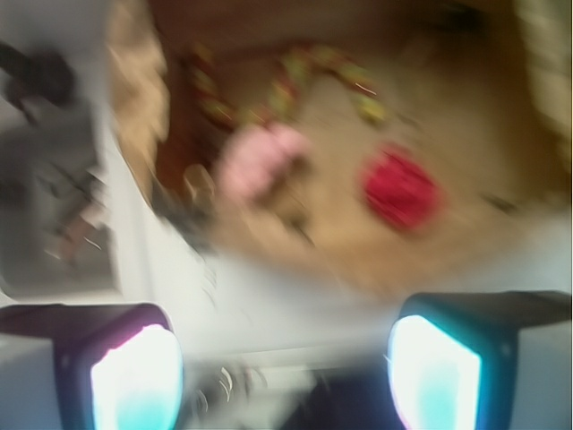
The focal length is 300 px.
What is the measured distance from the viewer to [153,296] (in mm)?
237

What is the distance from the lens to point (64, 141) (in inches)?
9.95

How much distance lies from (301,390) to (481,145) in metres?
0.24

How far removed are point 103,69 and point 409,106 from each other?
27.1cm

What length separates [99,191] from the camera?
0.25m

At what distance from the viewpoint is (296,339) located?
0.750 feet

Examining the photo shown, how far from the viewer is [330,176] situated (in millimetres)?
237

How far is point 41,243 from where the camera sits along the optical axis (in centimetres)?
24.6

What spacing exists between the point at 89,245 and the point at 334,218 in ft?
0.67

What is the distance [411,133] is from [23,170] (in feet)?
1.12

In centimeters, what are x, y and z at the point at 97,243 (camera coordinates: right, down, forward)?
(-14.7, 2.1, 24.3)

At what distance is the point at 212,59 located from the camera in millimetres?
242

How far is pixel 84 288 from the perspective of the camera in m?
0.24

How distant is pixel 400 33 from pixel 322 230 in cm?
17.4

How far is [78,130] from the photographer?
25.3cm

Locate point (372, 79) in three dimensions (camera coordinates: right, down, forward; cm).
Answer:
(8.3, -11.5, 23.9)

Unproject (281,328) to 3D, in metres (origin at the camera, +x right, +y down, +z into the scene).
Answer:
(0.007, 0.086, 0.230)

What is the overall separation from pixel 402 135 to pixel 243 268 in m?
0.17
